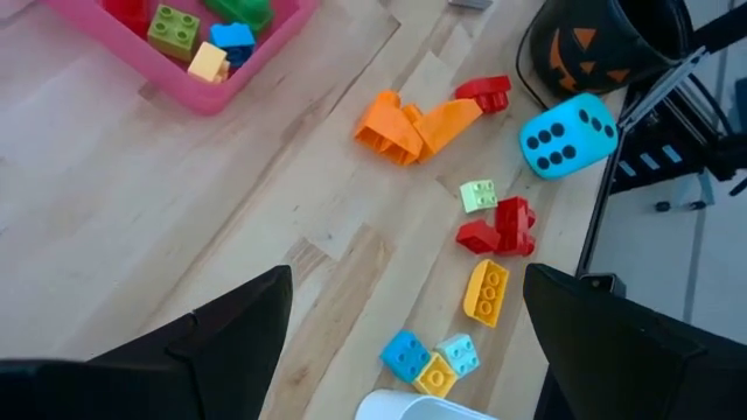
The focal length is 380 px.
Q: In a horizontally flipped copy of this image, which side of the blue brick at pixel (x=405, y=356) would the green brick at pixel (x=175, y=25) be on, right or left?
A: right
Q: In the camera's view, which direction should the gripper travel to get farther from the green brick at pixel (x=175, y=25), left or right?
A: right
